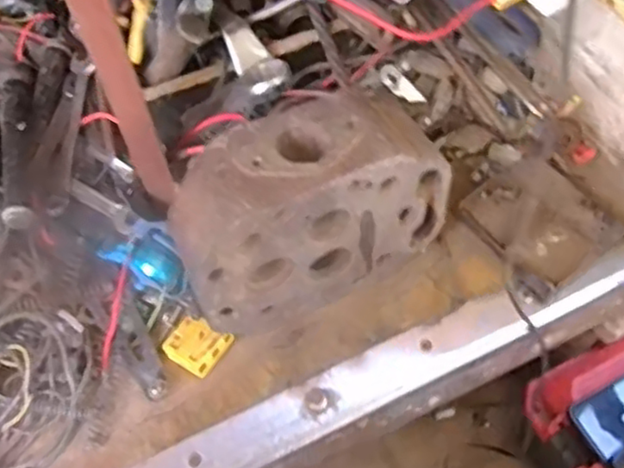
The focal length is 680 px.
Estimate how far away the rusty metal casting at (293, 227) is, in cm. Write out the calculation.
Edge pixels: (186, 277), (447, 160)
Actual size ≈ 22.2 cm
Size in the image = √((447 − 186)² + (277 − 160)²) = 286 px
Distance = focal length × actual size ÷ size in the image = 680 × 22.2 ÷ 286 = 52.8 cm
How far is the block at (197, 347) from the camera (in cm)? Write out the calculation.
Edge pixels: (172, 327), (220, 360)
Actual size ≈ 4.7 cm
Size in the image = √((220 − 172)² + (360 − 327)²) = 58 px
Distance = focal length × actual size ÷ size in the image = 680 × 4.7 ÷ 58 = 55.1 cm
